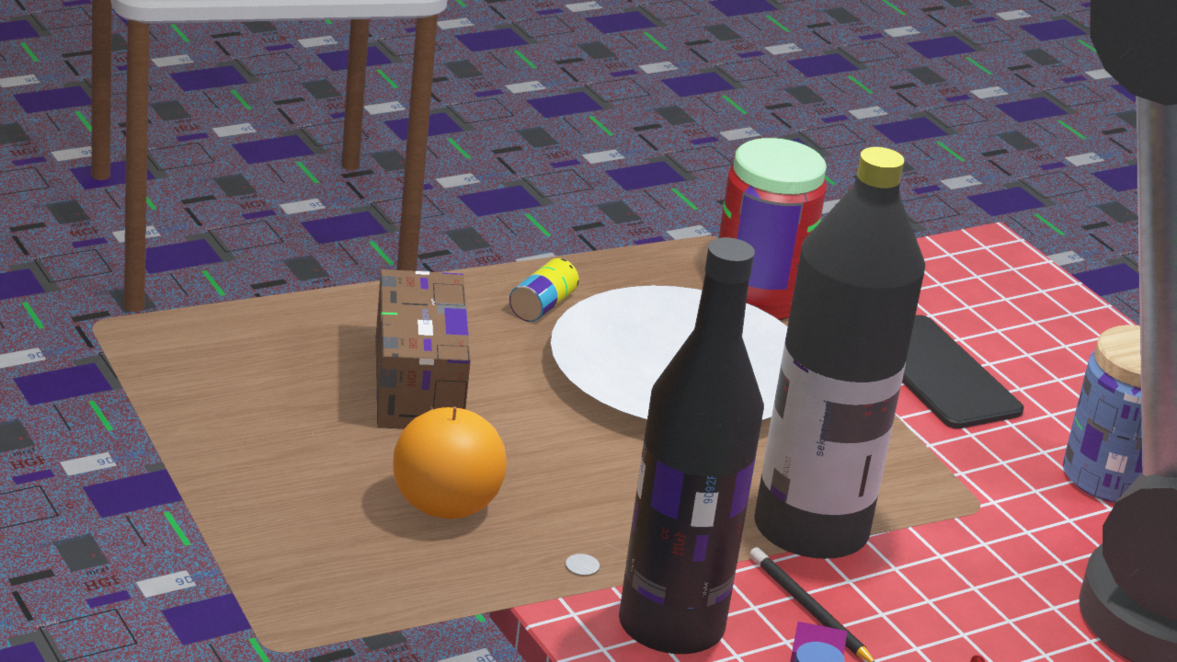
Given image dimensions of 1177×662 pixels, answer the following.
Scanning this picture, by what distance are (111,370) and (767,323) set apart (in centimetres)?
139.5

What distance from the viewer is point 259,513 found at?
5.833 feet

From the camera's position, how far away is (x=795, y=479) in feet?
5.833

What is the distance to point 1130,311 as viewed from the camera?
3648 millimetres

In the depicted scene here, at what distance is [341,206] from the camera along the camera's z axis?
3659 millimetres

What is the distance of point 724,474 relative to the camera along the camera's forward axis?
5.306 feet

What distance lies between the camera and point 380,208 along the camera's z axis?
3667mm

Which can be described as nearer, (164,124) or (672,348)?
(672,348)

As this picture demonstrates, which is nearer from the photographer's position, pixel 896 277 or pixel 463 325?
pixel 896 277

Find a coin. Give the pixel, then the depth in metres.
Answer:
(582,564), 1.764 metres

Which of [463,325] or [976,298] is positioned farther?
[976,298]

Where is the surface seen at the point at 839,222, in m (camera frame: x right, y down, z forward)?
(0.173, -0.075, 1.694)

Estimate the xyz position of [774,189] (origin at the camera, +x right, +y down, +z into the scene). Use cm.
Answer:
(15.4, -11.7, 202.4)

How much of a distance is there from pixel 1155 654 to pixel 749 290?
0.509 metres

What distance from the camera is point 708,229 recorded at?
3723 mm

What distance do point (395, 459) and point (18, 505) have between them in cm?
128.9

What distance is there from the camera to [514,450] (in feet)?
6.177

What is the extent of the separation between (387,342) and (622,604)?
0.994 ft
